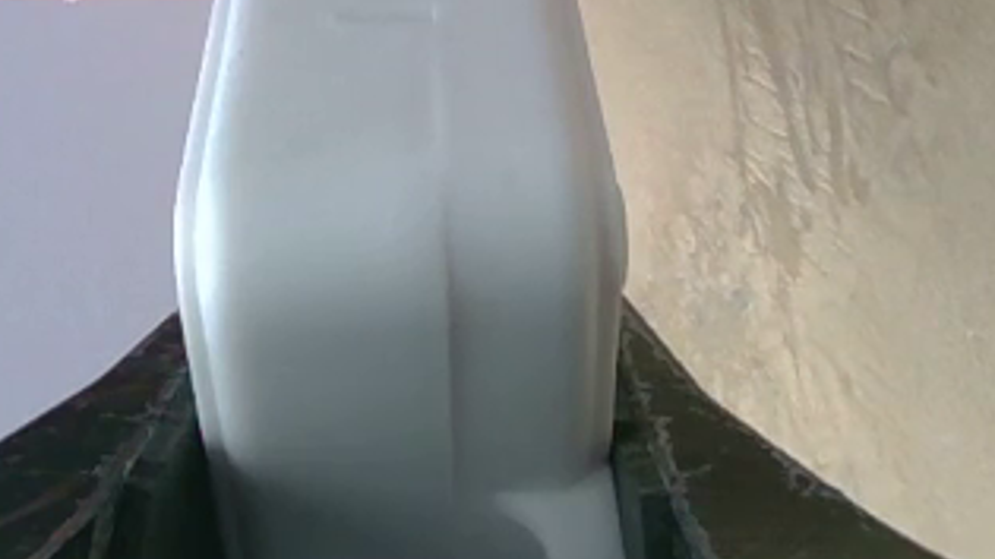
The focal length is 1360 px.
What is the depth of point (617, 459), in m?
0.100
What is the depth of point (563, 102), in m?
0.097
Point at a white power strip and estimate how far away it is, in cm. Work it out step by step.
Location: (396, 200)
Edge pixels: (189, 137), (600, 133)
Size in pixels = √((600 − 189)² + (137 − 133)²) = 411 px
Real size ≈ 2.9 cm
Depth = focal length × real size / size in pixels = 1360 × 2.9 / 411 = 9.6 cm
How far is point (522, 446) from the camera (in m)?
0.094
